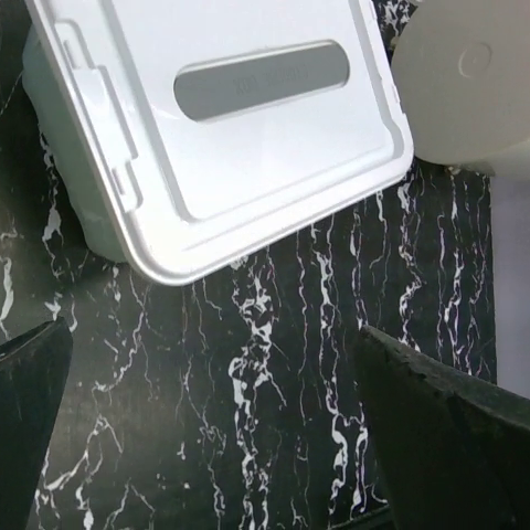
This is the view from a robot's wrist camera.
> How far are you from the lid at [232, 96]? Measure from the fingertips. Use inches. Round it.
8
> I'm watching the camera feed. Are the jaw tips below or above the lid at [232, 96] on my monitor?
below
